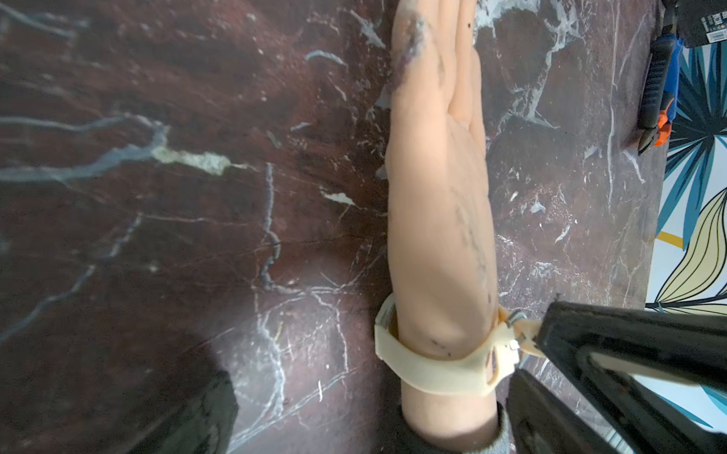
Question: distance camera point x=294, y=234
[A] 0.248 meters [B] 0.114 meters [C] 1.172 meters [D] 0.539 meters
Answer: B

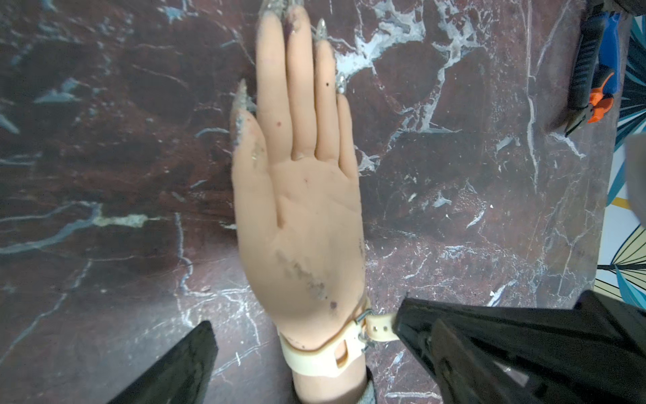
Question: distance camera point x=415, y=197
[A] 0.199 meters [B] 0.293 meters
Answer: A

